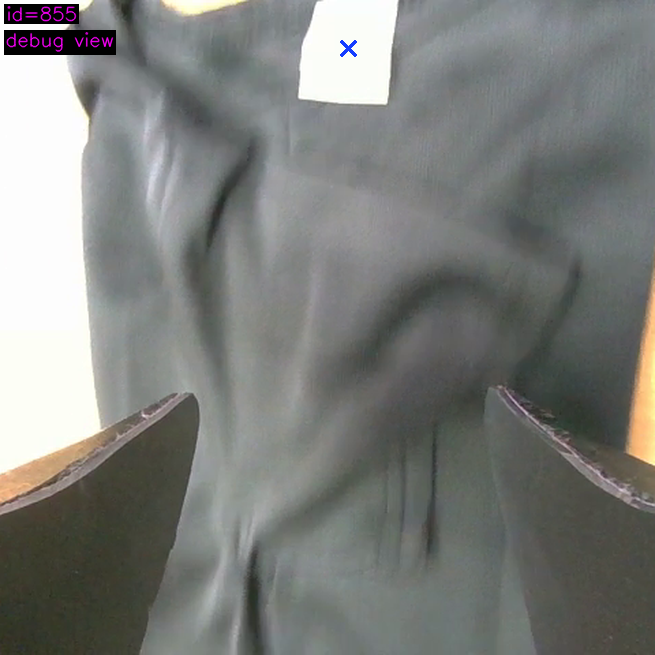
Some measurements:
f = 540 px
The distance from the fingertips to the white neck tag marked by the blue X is 11.1cm.
